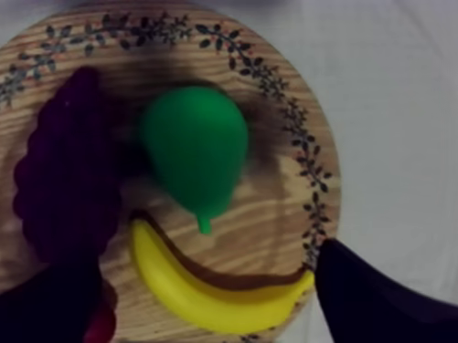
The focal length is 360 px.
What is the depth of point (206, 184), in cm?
20.2
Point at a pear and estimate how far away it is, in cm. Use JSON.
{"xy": [196, 150], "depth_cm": 19.3}
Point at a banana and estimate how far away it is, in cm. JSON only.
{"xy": [216, 291], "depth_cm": 24.0}
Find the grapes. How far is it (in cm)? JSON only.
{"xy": [65, 182], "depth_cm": 17.7}
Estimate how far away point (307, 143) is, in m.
0.253
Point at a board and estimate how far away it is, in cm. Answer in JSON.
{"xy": [298, 119], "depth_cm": 24.7}
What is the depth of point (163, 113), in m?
0.192
